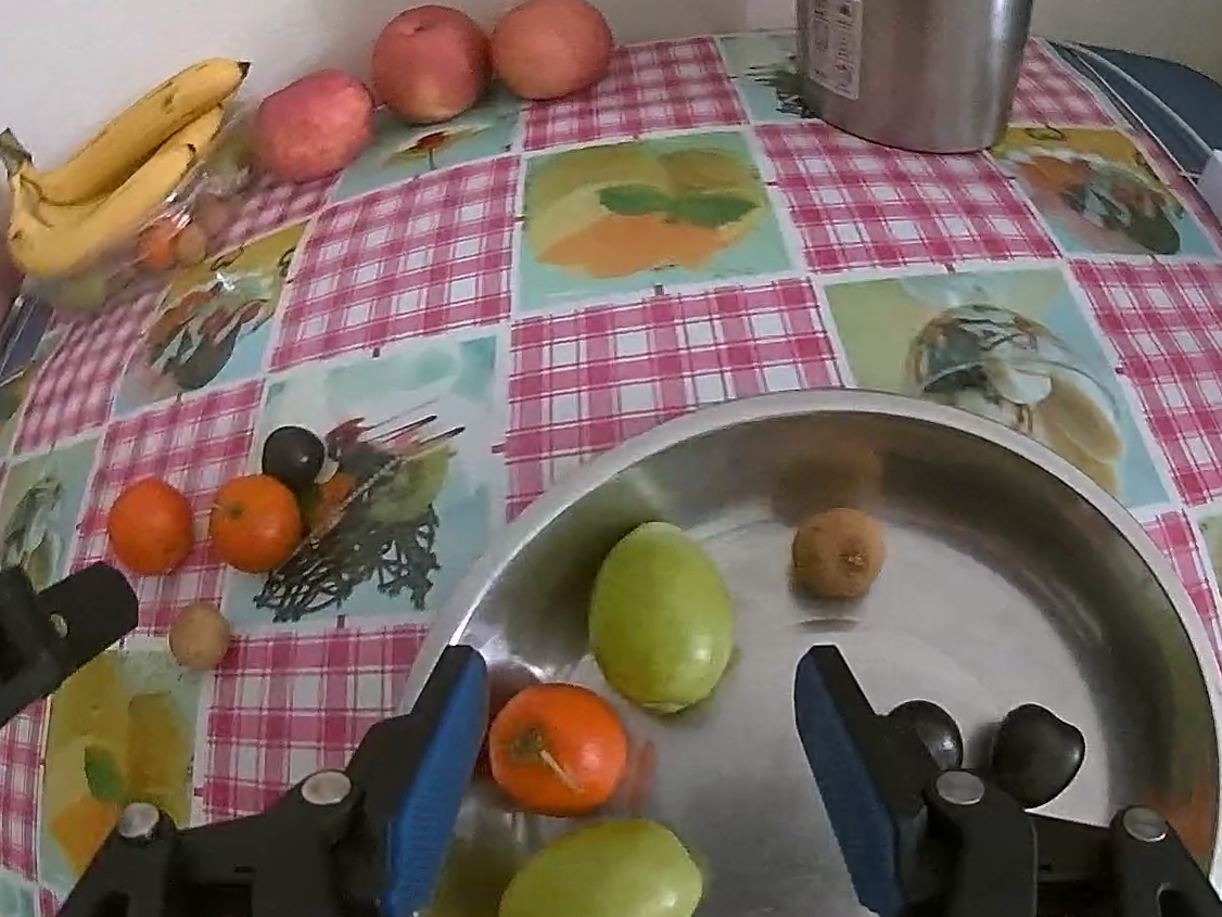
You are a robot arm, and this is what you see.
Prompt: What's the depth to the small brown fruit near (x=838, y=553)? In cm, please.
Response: It's roughly 17.8 cm from the lens.

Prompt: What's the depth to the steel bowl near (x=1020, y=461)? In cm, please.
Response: It's roughly 17.3 cm from the lens.

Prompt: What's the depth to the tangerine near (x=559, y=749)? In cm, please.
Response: It's roughly 15.6 cm from the lens.

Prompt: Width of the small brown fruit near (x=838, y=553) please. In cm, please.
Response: It measures about 2.7 cm.

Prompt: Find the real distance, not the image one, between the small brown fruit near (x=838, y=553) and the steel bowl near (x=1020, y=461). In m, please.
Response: Roughly 0.063 m in a straight line.

